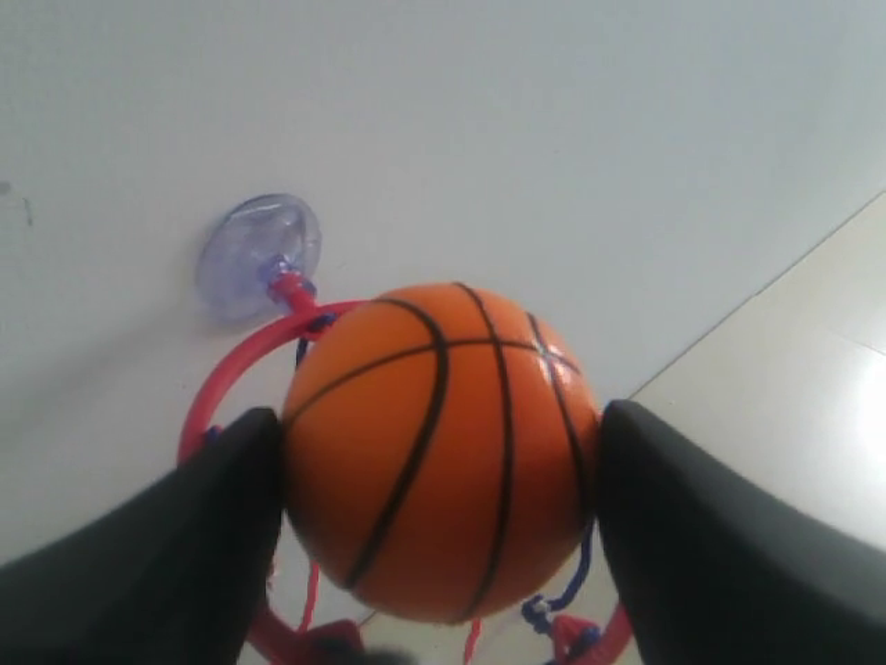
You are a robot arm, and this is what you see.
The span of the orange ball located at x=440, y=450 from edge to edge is 50 mm.
